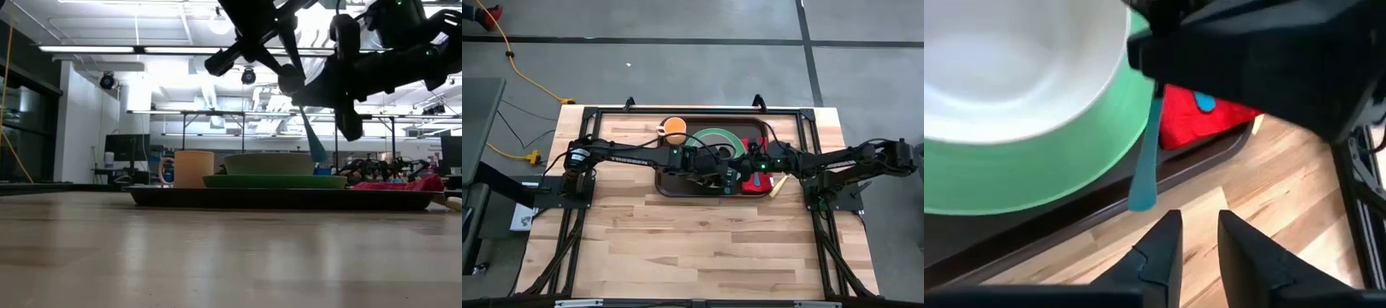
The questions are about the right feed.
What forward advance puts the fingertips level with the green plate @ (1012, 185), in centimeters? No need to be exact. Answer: About 9 cm.
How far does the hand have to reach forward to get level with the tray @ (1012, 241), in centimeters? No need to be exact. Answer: About 9 cm.
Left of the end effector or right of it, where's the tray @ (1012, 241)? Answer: Left.
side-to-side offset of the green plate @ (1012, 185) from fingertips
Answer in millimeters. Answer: Left: 120 mm.
